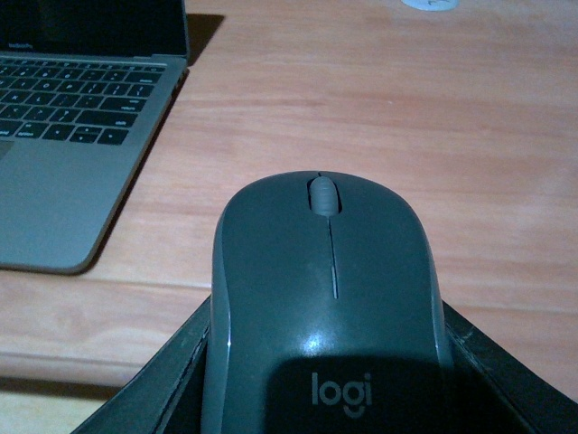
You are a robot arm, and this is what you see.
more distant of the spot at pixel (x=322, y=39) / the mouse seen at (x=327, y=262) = spot at pixel (x=322, y=39)
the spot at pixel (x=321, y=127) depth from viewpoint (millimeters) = 272
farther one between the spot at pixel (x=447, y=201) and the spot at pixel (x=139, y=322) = spot at pixel (x=447, y=201)
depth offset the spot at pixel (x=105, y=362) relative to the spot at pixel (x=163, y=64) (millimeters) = -146
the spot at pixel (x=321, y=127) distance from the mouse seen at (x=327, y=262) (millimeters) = 209
